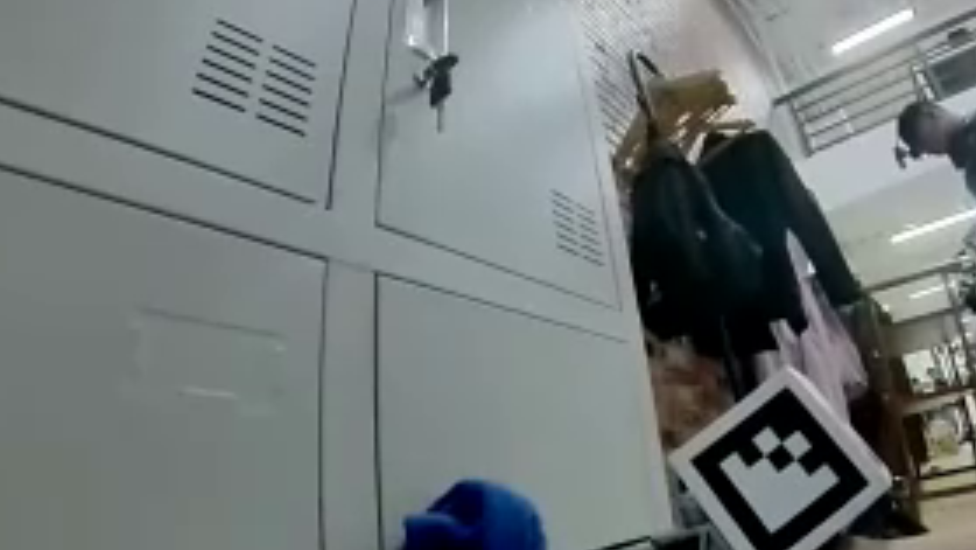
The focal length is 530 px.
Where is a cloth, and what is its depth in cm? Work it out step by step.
Position in the image: (467, 530)
Opposite edges: (400, 546), (541, 517)
Size in the image = sqrt((541 - 400)**2 + (546 - 517)**2) = 144 px
Real size ~ 7.0 cm
Depth = focal length * real size / size in the image = 530 * 7.0 / 144 = 25.8 cm
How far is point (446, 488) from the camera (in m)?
0.281
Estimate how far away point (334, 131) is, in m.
0.292
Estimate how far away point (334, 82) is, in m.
0.300
